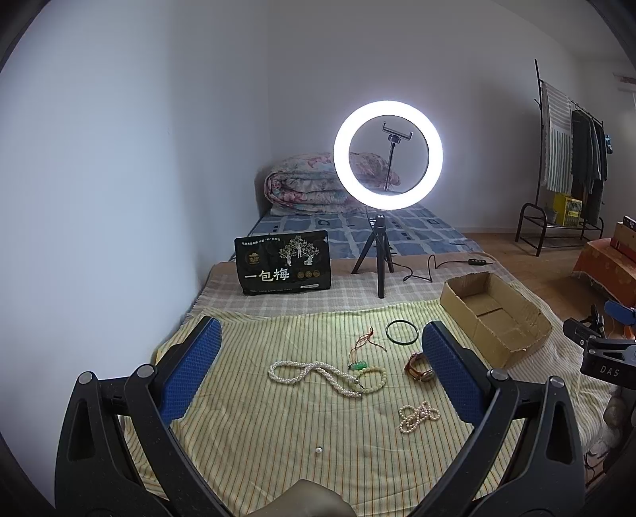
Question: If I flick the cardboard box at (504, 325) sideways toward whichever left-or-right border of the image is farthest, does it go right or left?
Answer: Left

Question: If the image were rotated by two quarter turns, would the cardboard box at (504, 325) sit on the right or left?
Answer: Left

